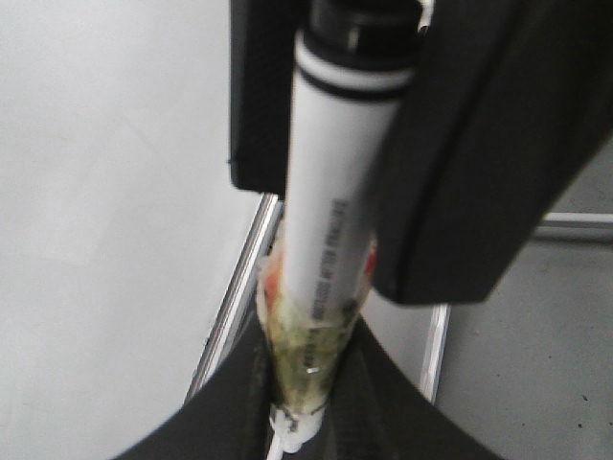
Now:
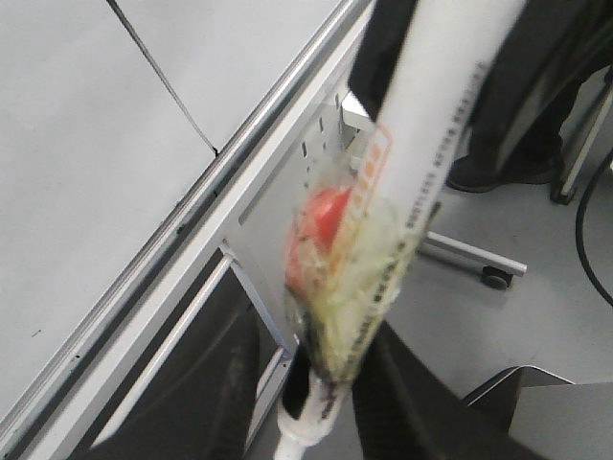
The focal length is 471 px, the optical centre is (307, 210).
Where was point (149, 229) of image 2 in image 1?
[181, 386]
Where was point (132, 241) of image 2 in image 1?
[162, 412]
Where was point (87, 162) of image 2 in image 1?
[57, 358]
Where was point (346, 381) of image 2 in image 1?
on the gripper
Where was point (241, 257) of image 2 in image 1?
hidden
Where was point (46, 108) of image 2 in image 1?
out of view
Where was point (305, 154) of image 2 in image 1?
hidden
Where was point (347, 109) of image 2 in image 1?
hidden
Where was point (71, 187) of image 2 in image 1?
[46, 398]
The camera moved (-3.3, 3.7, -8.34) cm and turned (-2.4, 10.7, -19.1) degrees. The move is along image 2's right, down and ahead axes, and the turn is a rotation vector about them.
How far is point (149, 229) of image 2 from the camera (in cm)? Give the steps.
Match in image 1: (181, 386)
Lens distortion: small
With the camera's turn undone = (181, 386) rotated by (2.4, -10.7, 19.1) degrees = (32, 308)
Disparity in x = 32 - 149 = -117 px
Pixels from centre = 32 - 307 = -275 px
Depth = (focal length * move right - pixels from centre * move ahead) / disparity = (471 * (-3.3) - (-275) * (-8.34)) / (-117) = (-1554.3 - 2293.5) / (-117) = -3847.8 / (-117) = 32.9 cm
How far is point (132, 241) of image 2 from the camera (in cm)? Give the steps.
Match in image 1: (162, 412)
Lens distortion: small
With the camera's turn undone = (162, 412) rotated by (2.4, -10.7, 19.1) degrees = (1, 329)
Disparity in x = 1 - 132 = -131 px
Pixels from centre = 1 - 307 = -306 px
Depth = (focal length * move right - pixels from centre * move ahead) / disparity = (471 * (-3.3) - (-306) * (-8.34)) / (-131) = (-1554.3 - 2552.04) / (-131) = -4106.34 / (-131) = 31.3 cm
